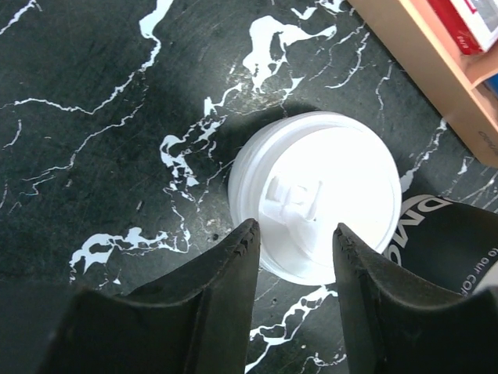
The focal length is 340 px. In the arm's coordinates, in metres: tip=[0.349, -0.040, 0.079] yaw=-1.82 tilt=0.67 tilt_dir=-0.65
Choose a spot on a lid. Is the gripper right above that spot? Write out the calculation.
Lid: pixel (332, 185)
Going straight down, the gripper lands at: (290, 223)
Gap right in the picture: about 0.022 m
Gap up in the picture: about 0.016 m
Picture right, in the arm's axes = (cos(yaw), sin(yaw)) = (cos(-1.82), sin(-1.82)) = (-0.247, -0.969)
Picture up, in the arm's axes = (-sin(yaw), cos(yaw)) = (0.969, -0.247)
Move = gap right * picture right + gap up * picture up = 0.022 * (-0.247, -0.969) + 0.016 * (0.969, -0.247) = (0.010, -0.025) m
New position = tip + move = (0.349, -0.040) + (0.010, -0.025) = (0.359, -0.065) m
Distance to move = sqrt(0.010^2 + (-0.025)^2) = 0.027 m
Lined up (within 0.02 m)? 0.027 >= 0.02, so no
